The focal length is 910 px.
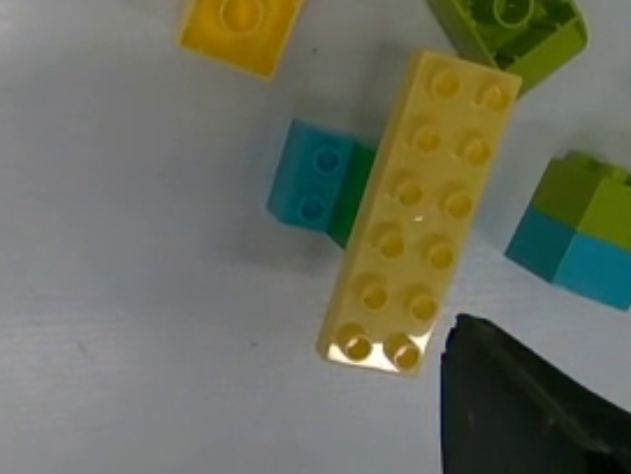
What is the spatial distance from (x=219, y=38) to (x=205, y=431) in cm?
14.2

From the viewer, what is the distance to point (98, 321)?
305mm

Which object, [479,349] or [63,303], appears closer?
[479,349]

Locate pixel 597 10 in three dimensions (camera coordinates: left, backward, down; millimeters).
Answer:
(-93, -324, -76)

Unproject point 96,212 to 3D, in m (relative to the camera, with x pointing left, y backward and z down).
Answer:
(0.072, -0.294, -0.008)

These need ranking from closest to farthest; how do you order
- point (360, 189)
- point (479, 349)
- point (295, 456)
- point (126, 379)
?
point (479, 349) < point (360, 189) < point (126, 379) < point (295, 456)

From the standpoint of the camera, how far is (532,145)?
332mm

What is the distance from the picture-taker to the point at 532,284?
348 mm

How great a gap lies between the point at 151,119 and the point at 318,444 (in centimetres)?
13.7

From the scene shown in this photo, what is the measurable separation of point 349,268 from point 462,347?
136 mm

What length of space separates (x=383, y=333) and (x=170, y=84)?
102mm

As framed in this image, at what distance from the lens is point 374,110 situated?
1.023 ft

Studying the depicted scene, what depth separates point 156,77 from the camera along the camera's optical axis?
287 millimetres

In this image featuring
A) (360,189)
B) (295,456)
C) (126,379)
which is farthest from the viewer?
(295,456)

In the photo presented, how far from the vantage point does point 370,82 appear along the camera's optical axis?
1.012 ft

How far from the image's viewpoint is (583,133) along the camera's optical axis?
13.22 inches

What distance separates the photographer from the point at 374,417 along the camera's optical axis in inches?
13.61

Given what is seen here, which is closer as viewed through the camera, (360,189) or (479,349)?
(479,349)

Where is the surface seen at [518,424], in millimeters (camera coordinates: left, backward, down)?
(-24, -114, 22)

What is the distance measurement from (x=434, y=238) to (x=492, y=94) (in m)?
0.044

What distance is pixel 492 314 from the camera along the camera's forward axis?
34.7 cm

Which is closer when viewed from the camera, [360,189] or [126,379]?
[360,189]
